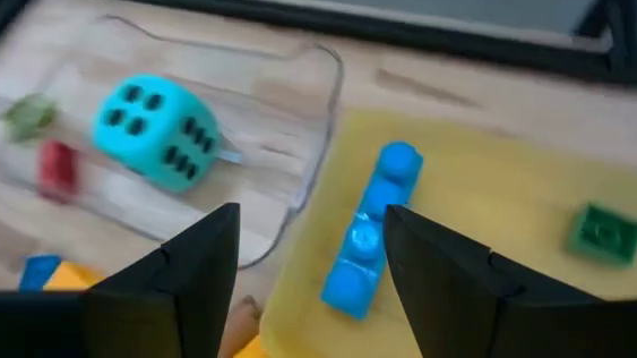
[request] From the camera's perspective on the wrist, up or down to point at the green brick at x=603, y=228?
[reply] down
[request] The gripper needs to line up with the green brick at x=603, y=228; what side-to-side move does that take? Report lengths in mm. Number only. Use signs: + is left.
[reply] -209
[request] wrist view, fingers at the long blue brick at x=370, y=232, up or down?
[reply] down
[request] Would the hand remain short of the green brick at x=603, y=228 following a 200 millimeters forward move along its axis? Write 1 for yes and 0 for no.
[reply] 0
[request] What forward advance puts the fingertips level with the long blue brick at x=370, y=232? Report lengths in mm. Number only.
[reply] 117
